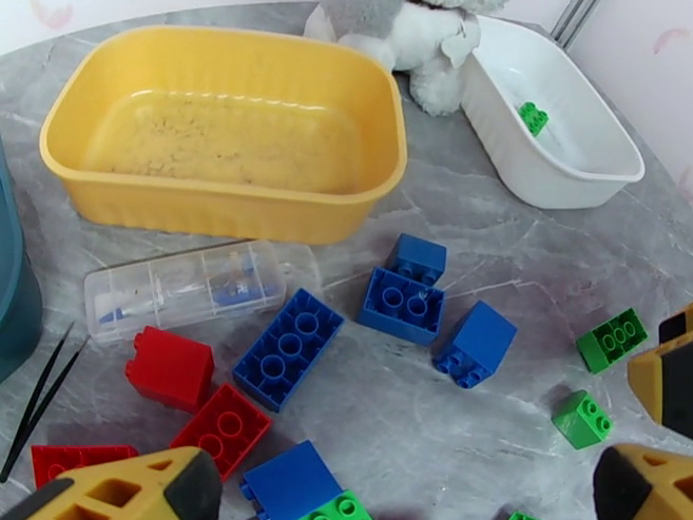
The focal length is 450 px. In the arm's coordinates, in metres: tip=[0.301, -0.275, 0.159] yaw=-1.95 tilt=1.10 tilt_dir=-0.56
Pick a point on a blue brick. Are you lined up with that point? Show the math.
Blue brick: at (294, 341)
Going straight down, the gripper lands at: (327, 497)
Offset right in the picture: about -0.023 m
Offset up in the picture: about 0.084 m
Picture right, in the arm's axes = (cos(yaw), sin(yaw)) = (cos(-1.95), sin(-1.95)) = (-0.370, -0.929)
Picture up, in the arm's axes = (-sin(yaw), cos(yaw)) = (0.929, -0.370)
Move = offset right * picture right + offset up * picture up = -0.023 * (-0.370, -0.929) + 0.084 * (0.929, -0.370) = (0.087, -0.010) m
Goal = tip + move = (0.301, -0.275) + (0.087, -0.010) = (0.388, -0.285) m
Length of the move = sqrt(0.087^2 + (-0.010)^2) = 0.088 m
Lined up (within 0.02 m)? 0.088 >= 0.02, so no
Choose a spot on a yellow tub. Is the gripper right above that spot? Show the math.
Yellow tub: at (215, 132)
Going straight down, the gripper lands at: (327, 497)
Offset right in the picture: about -0.110 m
Offset up in the picture: about 0.244 m
Picture right, in the arm's axes = (cos(yaw), sin(yaw)) = (cos(-1.95), sin(-1.95)) = (-0.370, -0.929)
Picture up, in the arm's axes = (-sin(yaw), cos(yaw)) = (0.929, -0.370)
Move = offset right * picture right + offset up * picture up = -0.110 * (-0.370, -0.929) + 0.244 * (0.929, -0.370) = (0.267, 0.012) m
Goal = tip + move = (0.301, -0.275) + (0.267, 0.012) = (0.568, -0.263) m
Length of the move = sqrt(0.267^2 + 0.012^2) = 0.267 m
Lined up (within 0.02 m)? 0.267 >= 0.02, so no
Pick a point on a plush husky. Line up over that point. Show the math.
Plush husky: at (408, 6)
Going straight down, the gripper lands at: (327, 497)
Offset right in the picture: about 0.010 m
Offset up in the picture: about 0.321 m
Picture right, in the arm's axes = (cos(yaw), sin(yaw)) = (cos(-1.95), sin(-1.95)) = (-0.370, -0.929)
Picture up, in the arm's axes = (-sin(yaw), cos(yaw)) = (0.929, -0.370)
Move = offset right * picture right + offset up * picture up = 0.010 * (-0.370, -0.929) + 0.321 * (0.929, -0.370) = (0.295, -0.128) m
Goal = tip + move = (0.301, -0.275) + (0.295, -0.128) = (0.596, -0.403) m
Length of the move = sqrt(0.295^2 + (-0.128)^2) = 0.322 m
Lined up before the move (within 0.02 m)? 0.322 >= 0.02, so no
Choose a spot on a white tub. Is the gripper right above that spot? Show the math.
White tub: at (581, 158)
Going straight down, the gripper lands at: (327, 497)
Offset right in the picture: about 0.251 m
Offset up in the picture: about 0.340 m
Picture right, in the arm's axes = (cos(yaw), sin(yaw)) = (cos(-1.95), sin(-1.95)) = (-0.370, -0.929)
Picture up, in the arm's axes = (-sin(yaw), cos(yaw)) = (0.929, -0.370)
Move = offset right * picture right + offset up * picture up = 0.251 * (-0.370, -0.929) + 0.340 * (0.929, -0.370) = (0.223, -0.359) m
Goal = tip + move = (0.301, -0.275) + (0.223, -0.359) = (0.524, -0.634) m
Length of the move = sqrt(0.223^2 + (-0.359)^2) = 0.423 m
Lined up (within 0.02 m)? 0.423 >= 0.02, so no
